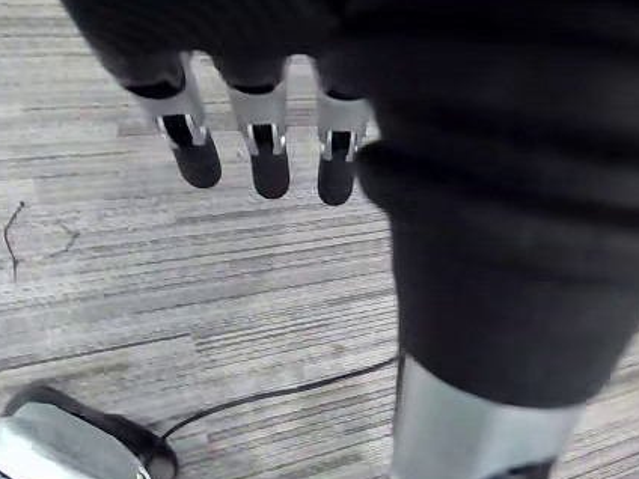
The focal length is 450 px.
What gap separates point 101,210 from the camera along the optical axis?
56.7 centimetres

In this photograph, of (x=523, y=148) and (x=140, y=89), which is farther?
(x=140, y=89)

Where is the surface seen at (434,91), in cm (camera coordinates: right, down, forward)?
(1.4, -1.8, 5.7)

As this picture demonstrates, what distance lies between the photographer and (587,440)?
2.153 feet

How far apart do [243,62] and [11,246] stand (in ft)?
1.76

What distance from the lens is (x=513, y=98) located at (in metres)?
0.05

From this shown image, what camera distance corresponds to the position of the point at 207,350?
556 millimetres

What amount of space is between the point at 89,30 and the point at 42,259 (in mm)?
528

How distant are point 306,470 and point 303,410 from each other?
0.237 feet

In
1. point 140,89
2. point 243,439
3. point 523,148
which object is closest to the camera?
point 523,148

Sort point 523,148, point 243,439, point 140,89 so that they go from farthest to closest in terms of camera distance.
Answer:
point 243,439 → point 140,89 → point 523,148

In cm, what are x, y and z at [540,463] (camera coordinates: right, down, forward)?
(3.6, 3.7, 7.1)

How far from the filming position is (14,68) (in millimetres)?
583

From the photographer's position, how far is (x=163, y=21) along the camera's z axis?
0.08m

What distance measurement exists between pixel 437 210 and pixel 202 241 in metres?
0.55

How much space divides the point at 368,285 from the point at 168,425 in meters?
0.31

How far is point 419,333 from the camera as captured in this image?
68mm

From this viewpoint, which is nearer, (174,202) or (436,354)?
(436,354)

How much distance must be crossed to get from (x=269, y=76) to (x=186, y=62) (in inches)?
0.89

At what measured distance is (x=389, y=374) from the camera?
23.70 inches

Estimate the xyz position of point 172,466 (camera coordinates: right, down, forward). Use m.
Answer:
(-0.165, 0.255, 0.501)

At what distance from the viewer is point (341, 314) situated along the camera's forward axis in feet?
1.99
